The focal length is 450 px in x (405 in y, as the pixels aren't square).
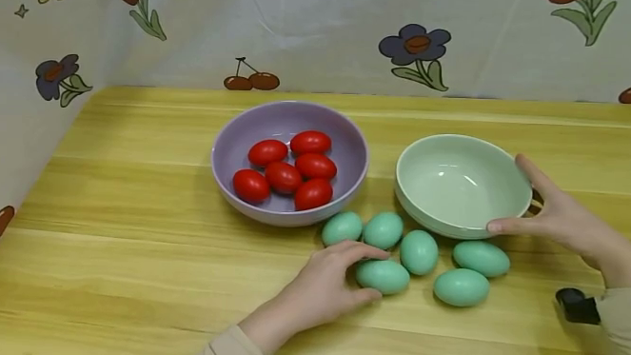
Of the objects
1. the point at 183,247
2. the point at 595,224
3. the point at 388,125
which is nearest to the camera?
the point at 595,224

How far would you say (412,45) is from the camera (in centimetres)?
65.3

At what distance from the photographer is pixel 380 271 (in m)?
0.533

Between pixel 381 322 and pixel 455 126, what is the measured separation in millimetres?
343

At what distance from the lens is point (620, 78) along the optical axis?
702 mm

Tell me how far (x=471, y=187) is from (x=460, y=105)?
0.205m

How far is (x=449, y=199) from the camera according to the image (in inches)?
23.32

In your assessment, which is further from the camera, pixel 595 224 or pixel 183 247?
pixel 183 247

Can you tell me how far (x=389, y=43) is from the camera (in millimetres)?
657

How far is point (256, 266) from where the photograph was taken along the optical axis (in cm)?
56.8

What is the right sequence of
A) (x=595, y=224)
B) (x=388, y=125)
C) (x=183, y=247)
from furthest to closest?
(x=388, y=125) > (x=183, y=247) > (x=595, y=224)

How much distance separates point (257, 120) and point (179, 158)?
0.490ft

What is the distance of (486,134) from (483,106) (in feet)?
0.234

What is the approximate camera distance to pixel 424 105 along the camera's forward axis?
0.732 m

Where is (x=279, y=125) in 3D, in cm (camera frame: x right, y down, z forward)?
(-5.1, -8.2, 63.3)

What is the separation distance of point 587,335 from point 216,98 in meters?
0.601

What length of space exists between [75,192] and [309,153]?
13.82 inches

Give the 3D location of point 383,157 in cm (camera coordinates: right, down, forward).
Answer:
(9.7, -3.4, 66.4)

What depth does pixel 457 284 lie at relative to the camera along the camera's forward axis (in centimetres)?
53.5

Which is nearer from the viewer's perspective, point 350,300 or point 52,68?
point 350,300

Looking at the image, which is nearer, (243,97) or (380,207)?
(380,207)

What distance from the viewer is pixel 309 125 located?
2.112 ft

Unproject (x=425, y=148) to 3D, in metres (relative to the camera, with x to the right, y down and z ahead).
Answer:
(0.141, -0.044, 0.599)
